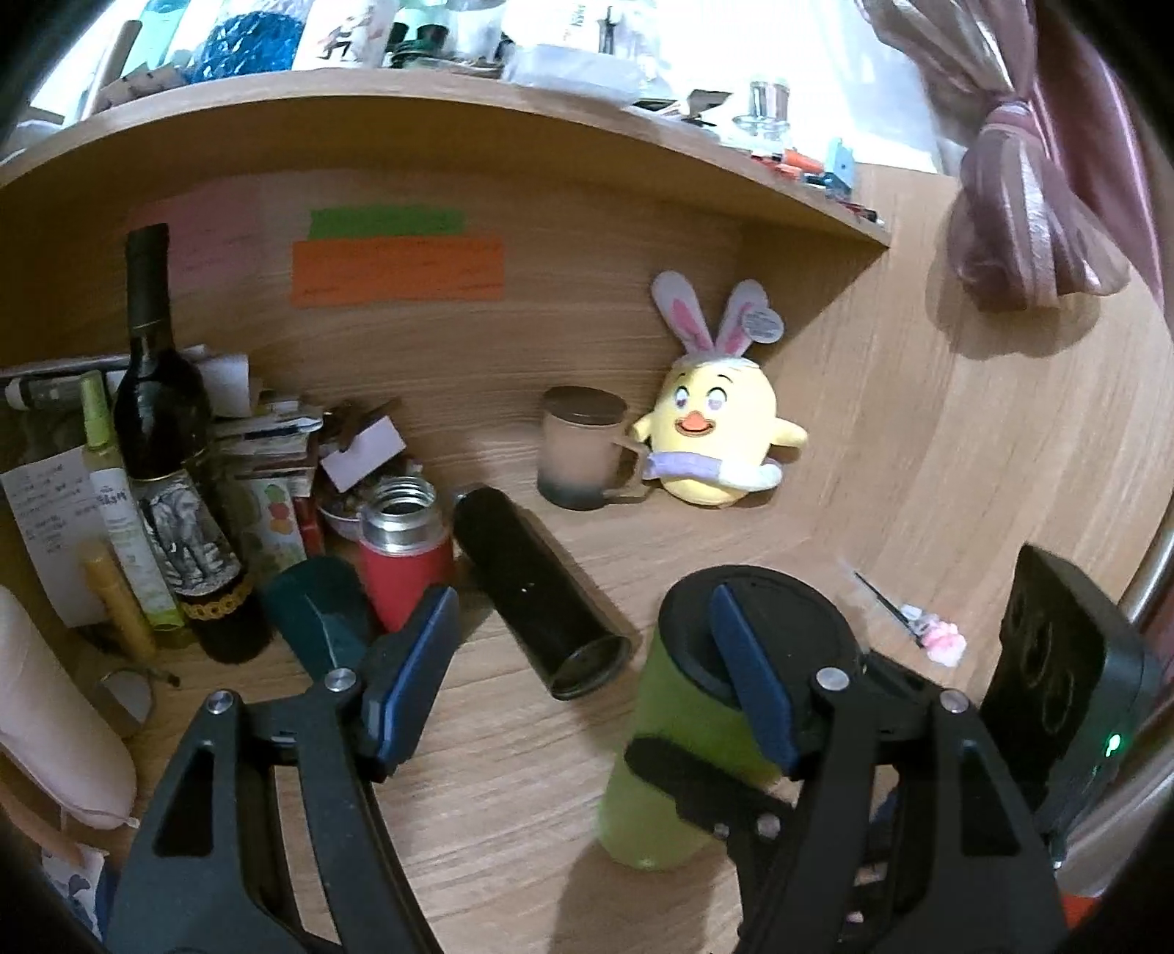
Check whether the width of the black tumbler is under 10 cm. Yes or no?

yes

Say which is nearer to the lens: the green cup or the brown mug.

the green cup

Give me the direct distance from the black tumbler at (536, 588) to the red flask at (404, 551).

about 9.7 cm

